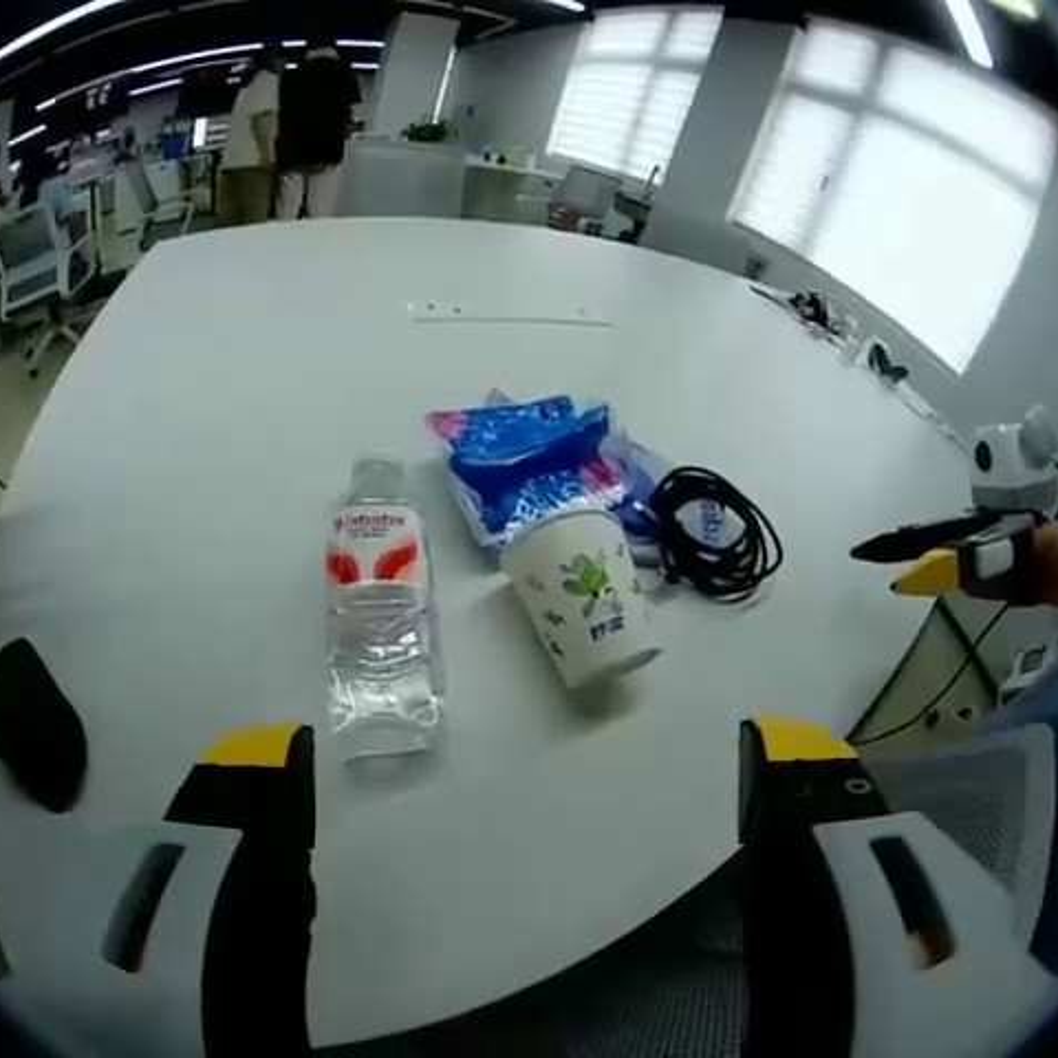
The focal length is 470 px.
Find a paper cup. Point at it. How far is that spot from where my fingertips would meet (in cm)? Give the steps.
Where the fingertips would meet: pixel (518, 704), depth ≈ 12.4 cm
Paper cup: pixel (569, 567), depth ≈ 22.9 cm
Ahead = object depth − fingertip depth = 22.9 − 12.4 = 10.5 cm
Right of the fingertips ≈ 2.3 cm
Down from the fingertips ≈ -3.0 cm
Straight-line distance = √(ahead² + right² + down²) = √(10.5² + 2.3² + (-3.0)²) = 11.2 cm
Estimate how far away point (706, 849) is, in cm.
19.1
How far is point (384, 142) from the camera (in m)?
1.140
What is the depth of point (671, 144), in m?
2.374
